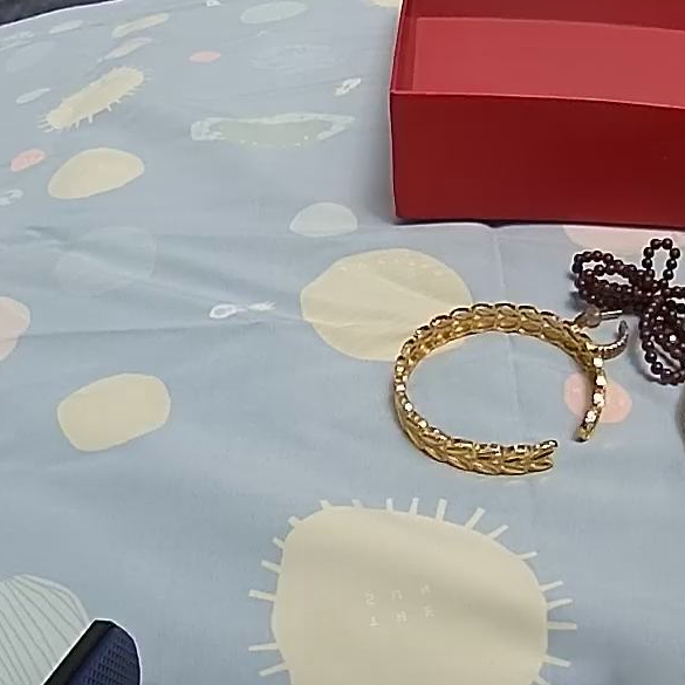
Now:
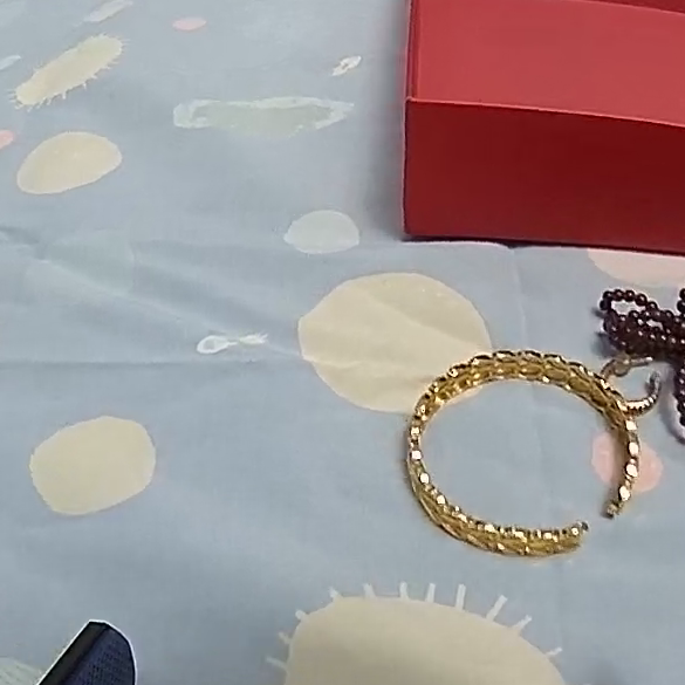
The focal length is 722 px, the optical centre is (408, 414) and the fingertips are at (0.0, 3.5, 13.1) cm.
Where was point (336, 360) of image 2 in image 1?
[334, 321]
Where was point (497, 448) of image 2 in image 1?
[477, 387]
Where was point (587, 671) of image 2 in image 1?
[559, 571]
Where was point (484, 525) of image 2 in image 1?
[462, 443]
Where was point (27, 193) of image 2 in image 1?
[57, 199]
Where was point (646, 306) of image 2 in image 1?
[613, 264]
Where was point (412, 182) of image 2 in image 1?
[401, 168]
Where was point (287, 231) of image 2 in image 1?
[292, 220]
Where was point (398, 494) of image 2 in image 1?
[386, 427]
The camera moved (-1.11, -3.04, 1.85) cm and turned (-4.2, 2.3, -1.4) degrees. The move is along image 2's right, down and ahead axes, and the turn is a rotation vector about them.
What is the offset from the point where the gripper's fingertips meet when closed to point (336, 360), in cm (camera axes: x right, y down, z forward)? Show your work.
Match in image 1: (334, 321)
Lens distortion: small
Without the rotation = (334, 321) rotated by (4.2, -2.3, 1.4) degrees = (306, 264)
Shift in y = 264 - 360 = -96 px
Pixels from centre = 264 - 414 = -150 px
Depth = (focal length * move down - pixels from centre * move ahead) / shift = (722 * (-3.04) - (-150) * 1.85) / (-96) = (-2194.88 - (-277.5)) / (-96) = -1917.38 / (-96) = 20.0 cm
Right of the camera = (x - centre x) * depth / focal length = (336 - 408) * 20.0 / 722 = -2.0 cm
Down from the camera = (y - centre y) * depth / focal length = (360 - 414) * 20.0 / 722 = -1.5 cm
From the fingertips = (right, down, depth) - fingertips = (-2.0, -1.5, 20.0) - (0.0, 3.5, 13.1) = (-2.0, -5.0, 6.9) cm
Between the fingers? no
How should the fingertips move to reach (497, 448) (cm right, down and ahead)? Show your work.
Match in image 1: (477, 387)
Lens distortion: small
Without the rotation = (477, 387) rotated by (4.2, -2.3, 1.4) degrees = (449, 335)
Shift in y = 335 - 448 = -113 px
Pixels from centre = 335 - 414 = -79 px
Depth = (focal length * move down - pixels from centre * move ahead) / shift = (722 * (-3.04) - (-79) * 1.85) / (-113) = (-2194.88 - (-146.15)) / (-113) = -2048.73 / (-113) = 18.1 cm
Right of the camera = (x - centre x) * depth / focal length = (497 - 408) * 18.1 / 722 = 2.2 cm
Down from the camera = (y - centre y) * depth / focal length = (448 - 414) * 18.1 / 722 = 0.9 cm
From the fingertips = (right, down, depth) - fingertips = (2.2, 0.9, 18.1) - (0.0, 3.5, 13.1) = (2.2, -2.6, 5.0) cm
Between the fingers? no
